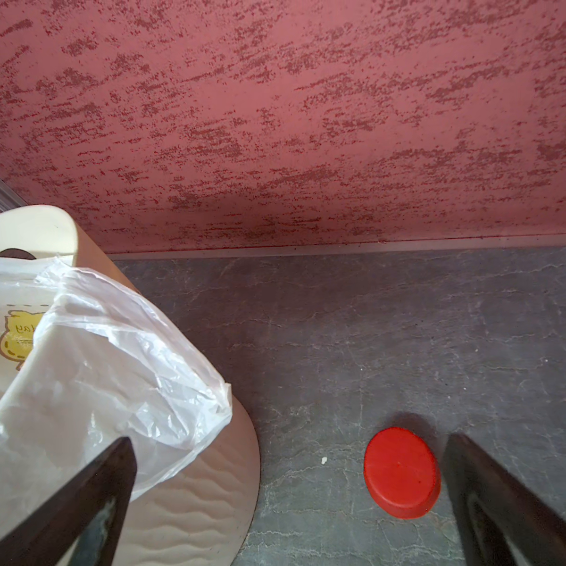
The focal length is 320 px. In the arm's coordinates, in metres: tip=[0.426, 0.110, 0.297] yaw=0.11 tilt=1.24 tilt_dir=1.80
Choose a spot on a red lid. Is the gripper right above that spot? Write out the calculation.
Red lid: pixel (400, 462)
Going straight down, the gripper lands at: (392, 550)
Gap right in the picture: about 0.023 m
Gap up in the picture: about 0.057 m
Picture right, in the arm's axes = (cos(yaw), sin(yaw)) = (cos(0.11), sin(0.11)) = (0.994, 0.110)
Picture up, in the arm's axes = (-sin(yaw), cos(yaw)) = (-0.110, 0.994)
Move = gap right * picture right + gap up * picture up = 0.023 * (0.994, 0.110) + 0.057 * (-0.110, 0.994) = (0.017, 0.059) m
Target = tip + move = (0.426, 0.110) + (0.017, 0.059) = (0.443, 0.169) m
Length of the move = sqrt(0.017^2 + 0.059^2) = 0.061 m
Lined up (within 0.02 m)? 0.061 >= 0.02, so no
